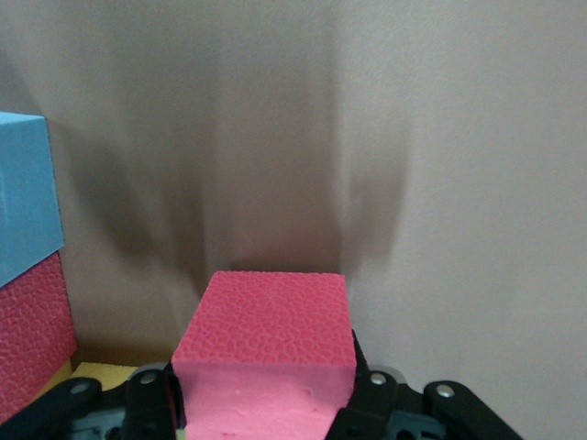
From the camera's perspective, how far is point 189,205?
15.9 cm

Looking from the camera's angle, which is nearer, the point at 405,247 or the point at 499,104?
the point at 499,104

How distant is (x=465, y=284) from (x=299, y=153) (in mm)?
102

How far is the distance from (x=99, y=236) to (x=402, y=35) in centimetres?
15.6

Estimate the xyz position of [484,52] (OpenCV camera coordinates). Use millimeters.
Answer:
(72, -65, 134)

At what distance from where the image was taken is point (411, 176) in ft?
0.50

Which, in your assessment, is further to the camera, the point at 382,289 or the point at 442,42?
the point at 382,289

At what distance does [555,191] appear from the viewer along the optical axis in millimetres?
153

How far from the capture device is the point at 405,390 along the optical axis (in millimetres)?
116

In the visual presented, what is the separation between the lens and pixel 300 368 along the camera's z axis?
0.11 metres

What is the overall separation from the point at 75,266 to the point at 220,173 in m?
0.09

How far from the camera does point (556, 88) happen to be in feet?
0.45

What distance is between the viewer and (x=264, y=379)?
0.11 meters

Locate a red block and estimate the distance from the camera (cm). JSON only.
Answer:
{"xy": [265, 352], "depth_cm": 11.3}

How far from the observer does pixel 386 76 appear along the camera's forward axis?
5.44 inches

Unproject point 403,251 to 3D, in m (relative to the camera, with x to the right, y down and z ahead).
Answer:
(0.049, 0.013, 0.165)

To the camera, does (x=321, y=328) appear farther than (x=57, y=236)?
No

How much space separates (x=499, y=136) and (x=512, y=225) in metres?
0.04
